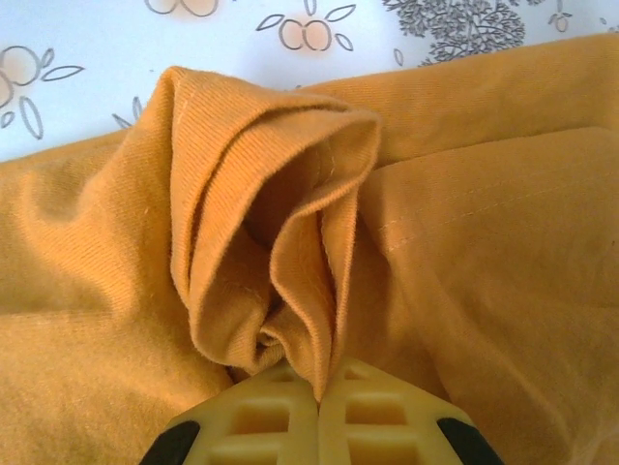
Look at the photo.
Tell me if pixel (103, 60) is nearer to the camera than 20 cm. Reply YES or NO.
YES
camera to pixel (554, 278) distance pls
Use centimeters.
Looks like 11.6 cm.
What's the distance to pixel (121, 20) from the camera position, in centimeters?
Approximately 10.3 cm.
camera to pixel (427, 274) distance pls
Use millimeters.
Approximately 105 mm.
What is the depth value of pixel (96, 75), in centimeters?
Around 10.3 cm.
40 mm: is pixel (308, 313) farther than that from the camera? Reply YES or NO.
YES
